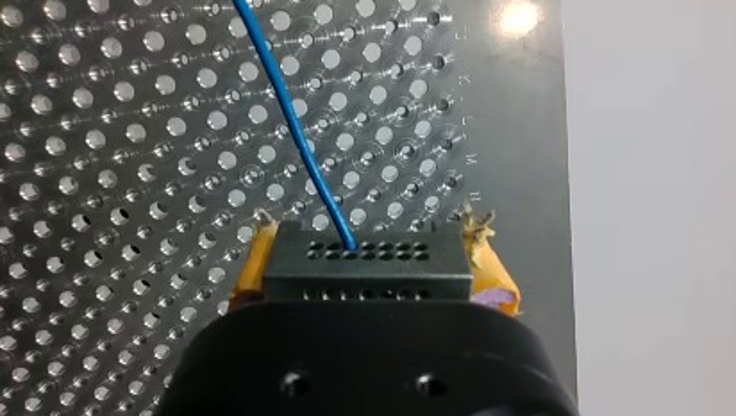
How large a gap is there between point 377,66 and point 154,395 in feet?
0.801

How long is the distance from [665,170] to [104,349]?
0.366m

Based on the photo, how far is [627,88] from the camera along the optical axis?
0.325 metres

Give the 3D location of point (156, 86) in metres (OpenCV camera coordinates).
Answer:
(-0.113, -0.065, 0.291)

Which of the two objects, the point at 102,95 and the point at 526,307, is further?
the point at 526,307

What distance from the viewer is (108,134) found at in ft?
0.973

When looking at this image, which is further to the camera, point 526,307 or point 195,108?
point 526,307

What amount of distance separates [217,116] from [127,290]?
0.387 feet

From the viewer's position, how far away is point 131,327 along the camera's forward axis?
326 millimetres

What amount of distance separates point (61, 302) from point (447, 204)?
0.236 m

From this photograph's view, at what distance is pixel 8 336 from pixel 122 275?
81 millimetres

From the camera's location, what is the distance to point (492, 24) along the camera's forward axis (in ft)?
0.951

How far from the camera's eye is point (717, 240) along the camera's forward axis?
1.162 ft

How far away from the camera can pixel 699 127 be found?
334 millimetres

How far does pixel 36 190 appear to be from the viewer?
0.995 feet

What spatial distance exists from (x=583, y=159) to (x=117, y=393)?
32.6 cm

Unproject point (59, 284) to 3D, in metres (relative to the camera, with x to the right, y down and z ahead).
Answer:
(-0.181, 0.045, 0.318)

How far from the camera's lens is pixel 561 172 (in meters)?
0.314

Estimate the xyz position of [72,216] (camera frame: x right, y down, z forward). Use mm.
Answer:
(-168, 5, 308)

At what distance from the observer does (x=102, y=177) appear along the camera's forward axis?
11.95 inches
